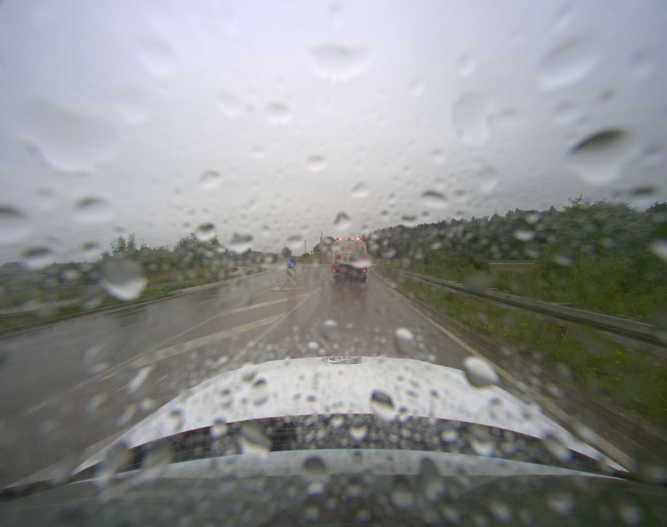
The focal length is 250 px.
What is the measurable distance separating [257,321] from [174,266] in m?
27.6

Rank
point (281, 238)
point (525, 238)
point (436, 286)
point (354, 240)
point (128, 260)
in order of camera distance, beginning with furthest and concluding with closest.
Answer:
point (525, 238), point (128, 260), point (354, 240), point (281, 238), point (436, 286)

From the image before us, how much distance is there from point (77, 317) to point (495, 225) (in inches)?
3110

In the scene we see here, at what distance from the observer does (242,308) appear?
8475 millimetres

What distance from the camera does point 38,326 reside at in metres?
6.73

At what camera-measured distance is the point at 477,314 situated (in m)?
5.74

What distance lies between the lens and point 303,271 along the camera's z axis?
552 inches

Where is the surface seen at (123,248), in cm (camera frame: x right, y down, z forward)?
(-1610, -99, 1870)

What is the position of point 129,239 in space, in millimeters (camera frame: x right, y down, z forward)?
(-15531, -1662, 18536)

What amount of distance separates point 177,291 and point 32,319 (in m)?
6.85

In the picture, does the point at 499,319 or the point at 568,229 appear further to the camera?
the point at 568,229

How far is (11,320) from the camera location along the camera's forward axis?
6.64m

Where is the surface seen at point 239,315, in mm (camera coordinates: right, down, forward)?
(-2831, 1523, 7199)

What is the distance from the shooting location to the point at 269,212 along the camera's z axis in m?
13.5

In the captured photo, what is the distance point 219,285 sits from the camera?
58.2 ft

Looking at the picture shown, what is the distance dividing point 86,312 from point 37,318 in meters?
1.20

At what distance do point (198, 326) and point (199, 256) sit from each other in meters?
30.1

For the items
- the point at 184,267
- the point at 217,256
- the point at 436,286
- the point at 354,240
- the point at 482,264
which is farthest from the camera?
the point at 482,264

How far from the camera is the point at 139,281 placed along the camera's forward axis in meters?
17.3

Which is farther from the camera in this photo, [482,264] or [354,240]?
[482,264]

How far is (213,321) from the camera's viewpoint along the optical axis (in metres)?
6.54

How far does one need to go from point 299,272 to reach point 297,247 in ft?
4.53

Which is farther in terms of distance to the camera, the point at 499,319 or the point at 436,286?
the point at 436,286
